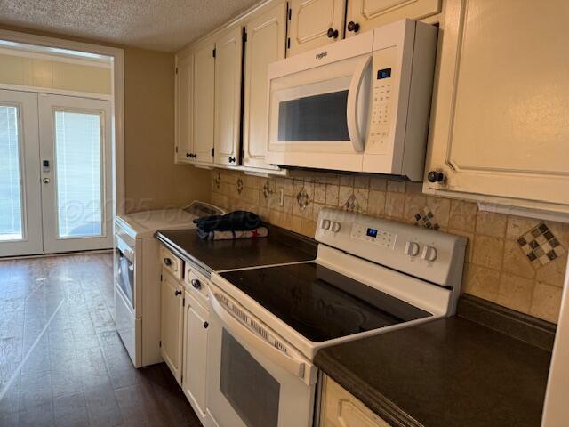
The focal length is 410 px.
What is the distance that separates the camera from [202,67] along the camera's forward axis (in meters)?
2.77

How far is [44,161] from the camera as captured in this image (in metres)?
4.82

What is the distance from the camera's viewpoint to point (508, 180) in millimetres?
980

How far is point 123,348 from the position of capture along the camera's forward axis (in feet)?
9.32

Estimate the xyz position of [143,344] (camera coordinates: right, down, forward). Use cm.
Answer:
(-89, 83, 259)

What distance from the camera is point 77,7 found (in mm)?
2271

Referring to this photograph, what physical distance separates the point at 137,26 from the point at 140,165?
1.04 m

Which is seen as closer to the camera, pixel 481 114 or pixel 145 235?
pixel 481 114

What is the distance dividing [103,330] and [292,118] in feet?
7.79

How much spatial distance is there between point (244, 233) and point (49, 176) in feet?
11.7

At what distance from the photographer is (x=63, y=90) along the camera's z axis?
4.79 m

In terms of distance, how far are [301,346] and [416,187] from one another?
790 millimetres

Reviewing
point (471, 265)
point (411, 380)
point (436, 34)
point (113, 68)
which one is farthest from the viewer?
point (113, 68)

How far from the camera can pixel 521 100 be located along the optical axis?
951 millimetres

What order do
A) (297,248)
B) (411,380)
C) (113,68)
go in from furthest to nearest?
(113,68) → (297,248) → (411,380)

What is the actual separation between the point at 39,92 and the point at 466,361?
16.9ft

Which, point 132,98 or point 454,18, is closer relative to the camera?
point 454,18

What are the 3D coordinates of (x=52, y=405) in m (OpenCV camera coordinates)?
(-1.23, 1.02, 2.18)

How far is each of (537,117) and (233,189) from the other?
7.71 ft

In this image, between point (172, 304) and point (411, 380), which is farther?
point (172, 304)

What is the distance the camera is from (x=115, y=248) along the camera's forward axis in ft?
10.2

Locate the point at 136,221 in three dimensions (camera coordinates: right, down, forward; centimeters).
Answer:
(-102, 5, 282)

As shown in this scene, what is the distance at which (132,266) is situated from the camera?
257 cm
